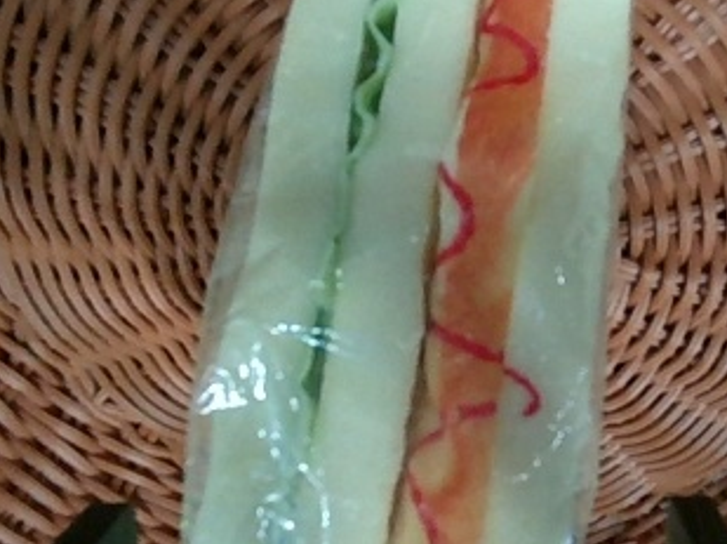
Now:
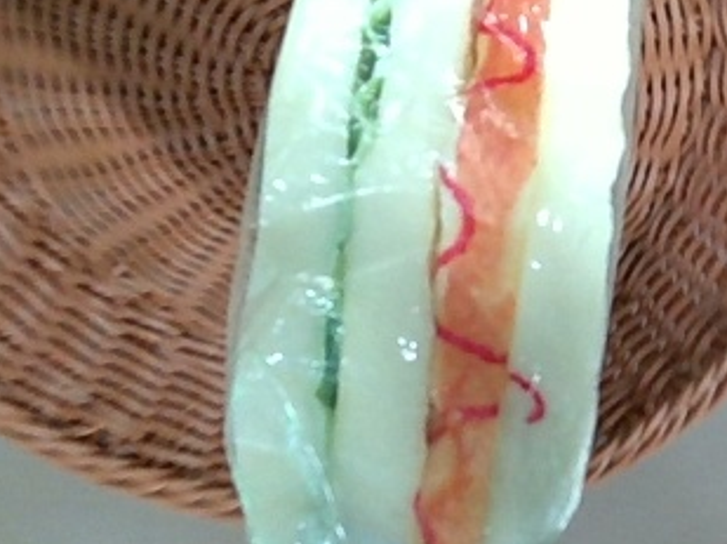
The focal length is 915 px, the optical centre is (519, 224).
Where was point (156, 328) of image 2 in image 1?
[141, 467]
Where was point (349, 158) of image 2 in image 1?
moved
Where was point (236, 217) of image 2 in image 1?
hidden
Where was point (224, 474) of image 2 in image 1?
out of view
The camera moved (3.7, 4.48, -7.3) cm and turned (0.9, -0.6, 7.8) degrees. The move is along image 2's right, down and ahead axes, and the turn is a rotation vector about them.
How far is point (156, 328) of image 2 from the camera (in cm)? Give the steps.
In image 1: (141, 467)
Lens distortion: small
With the camera's turn undone = (141, 467) rotated by (-0.9, 0.6, -7.8) degrees = (188, 530)
Disparity in y = 530 − 328 = 202 px
Pixels from centre = 530 − 224 = 306 px
Depth = (focal length × move down − pixels from centre × move ahead) / disparity = (915 × 4.48 − 306 × (-7.3)) / 202 = (4099.2 − (-2233.8)) / 202 = 6333 / 202 = 31.4 cm
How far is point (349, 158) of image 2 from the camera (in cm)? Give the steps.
In image 1: it moved, so can't triangulate
Depth by eye ≈ 12.8 cm
